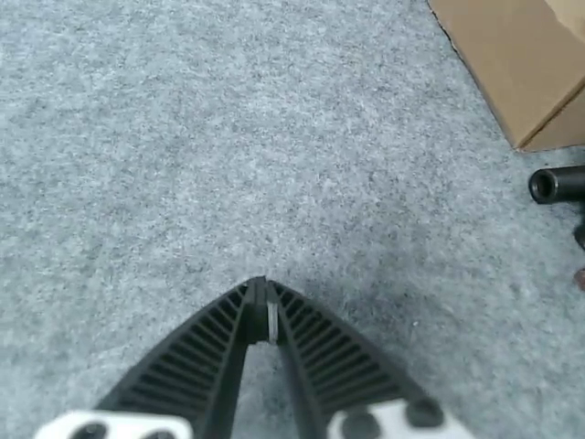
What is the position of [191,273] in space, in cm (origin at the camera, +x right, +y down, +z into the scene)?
(-4.4, 2.4, 18.0)

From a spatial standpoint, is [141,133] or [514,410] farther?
[141,133]

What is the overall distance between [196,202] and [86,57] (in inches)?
4.31

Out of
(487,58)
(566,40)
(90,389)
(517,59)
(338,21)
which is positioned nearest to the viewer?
(90,389)

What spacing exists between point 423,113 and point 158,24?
16.3 cm

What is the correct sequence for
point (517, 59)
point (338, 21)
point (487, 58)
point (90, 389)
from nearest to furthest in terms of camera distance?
point (90, 389)
point (517, 59)
point (487, 58)
point (338, 21)

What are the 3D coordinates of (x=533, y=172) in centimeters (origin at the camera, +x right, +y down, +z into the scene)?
(13.2, -2.6, 22.6)

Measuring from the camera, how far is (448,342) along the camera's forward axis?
7.07 inches

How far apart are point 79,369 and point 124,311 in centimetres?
2.6

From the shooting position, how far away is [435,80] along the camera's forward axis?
0.249m

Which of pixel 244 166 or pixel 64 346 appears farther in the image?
pixel 244 166

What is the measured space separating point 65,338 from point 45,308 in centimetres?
1.6

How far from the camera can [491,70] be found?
0.235 metres

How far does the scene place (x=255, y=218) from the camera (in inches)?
7.68

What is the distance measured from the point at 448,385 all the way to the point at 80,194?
0.596 ft

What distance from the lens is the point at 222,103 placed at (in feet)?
0.729

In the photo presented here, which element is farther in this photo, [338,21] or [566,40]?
[338,21]

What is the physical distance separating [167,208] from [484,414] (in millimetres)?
162

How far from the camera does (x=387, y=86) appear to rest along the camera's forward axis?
24.2 centimetres

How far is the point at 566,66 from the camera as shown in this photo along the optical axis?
18.7 cm

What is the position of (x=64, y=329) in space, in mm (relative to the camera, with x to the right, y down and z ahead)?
(-90, 44, 164)

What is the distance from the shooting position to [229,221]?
193 millimetres

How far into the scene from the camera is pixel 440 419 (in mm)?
75
